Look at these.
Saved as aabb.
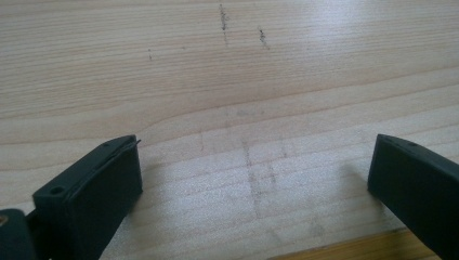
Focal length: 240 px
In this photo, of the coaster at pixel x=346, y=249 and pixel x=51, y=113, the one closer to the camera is the coaster at pixel x=346, y=249.
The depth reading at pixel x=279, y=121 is 11.6 centimetres.
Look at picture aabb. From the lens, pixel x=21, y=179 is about 10.4 centimetres away.
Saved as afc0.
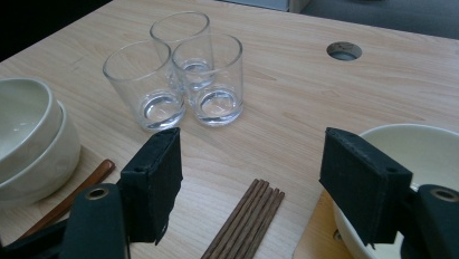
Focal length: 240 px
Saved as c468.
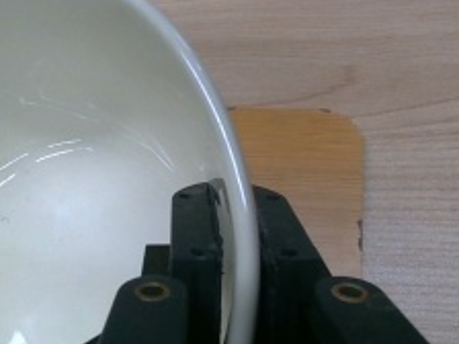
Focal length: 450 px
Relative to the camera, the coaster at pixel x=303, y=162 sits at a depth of 14.8 centimetres.
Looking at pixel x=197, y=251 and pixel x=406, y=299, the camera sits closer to pixel x=197, y=251.
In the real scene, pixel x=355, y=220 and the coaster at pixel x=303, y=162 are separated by 2.4 centimetres, point to point.
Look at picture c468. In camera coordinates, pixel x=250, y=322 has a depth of 7.5 centimetres.
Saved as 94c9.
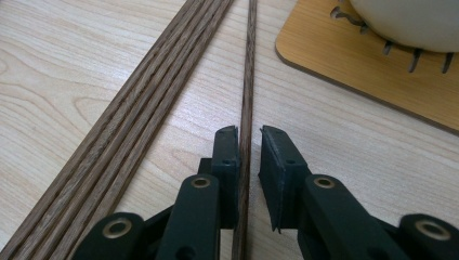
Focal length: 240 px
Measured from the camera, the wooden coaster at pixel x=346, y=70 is 12.8 centimetres away.
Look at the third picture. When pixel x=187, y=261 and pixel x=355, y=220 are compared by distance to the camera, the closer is pixel x=187, y=261.
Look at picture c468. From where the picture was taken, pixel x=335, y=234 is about 13.9 centimetres away.
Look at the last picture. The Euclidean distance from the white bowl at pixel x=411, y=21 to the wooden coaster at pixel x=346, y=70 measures 3.5 centimetres.
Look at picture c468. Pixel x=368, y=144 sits 15.1 centimetres from the camera.
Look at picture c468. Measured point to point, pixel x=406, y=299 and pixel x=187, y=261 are 8.3 centimetres apart.
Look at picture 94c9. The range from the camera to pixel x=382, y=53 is 12.9 centimetres.
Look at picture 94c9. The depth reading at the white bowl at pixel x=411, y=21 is 9.7 centimetres.
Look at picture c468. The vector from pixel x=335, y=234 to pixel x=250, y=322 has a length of 7.0 centimetres.
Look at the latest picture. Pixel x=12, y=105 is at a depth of 13.7 centimetres.
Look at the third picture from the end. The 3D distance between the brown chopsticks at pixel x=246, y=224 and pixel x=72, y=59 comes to 42.4 centimetres.
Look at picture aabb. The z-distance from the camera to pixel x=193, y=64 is 13.0 centimetres.
